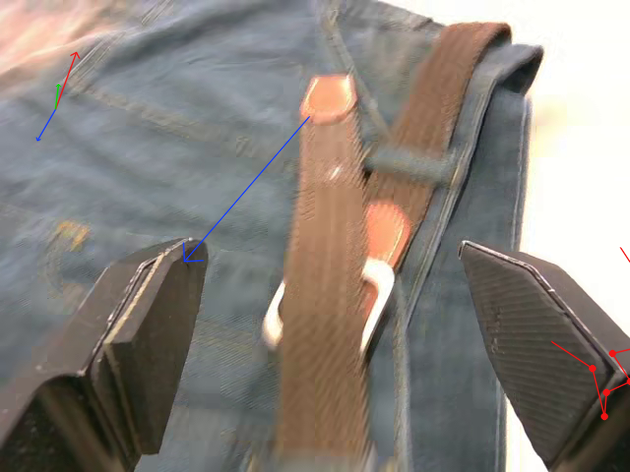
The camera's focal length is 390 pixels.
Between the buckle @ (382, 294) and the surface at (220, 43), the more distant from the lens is the surface at (220, 43).
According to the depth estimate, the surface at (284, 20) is 26.6 centimetres from the camera.
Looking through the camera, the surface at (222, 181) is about 20.5 centimetres away.
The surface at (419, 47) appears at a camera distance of 23.9 centimetres.
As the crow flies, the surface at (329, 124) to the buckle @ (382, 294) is 10.5 centimetres.
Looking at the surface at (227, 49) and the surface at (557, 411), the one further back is the surface at (227, 49).
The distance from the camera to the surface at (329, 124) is 21.5 centimetres.
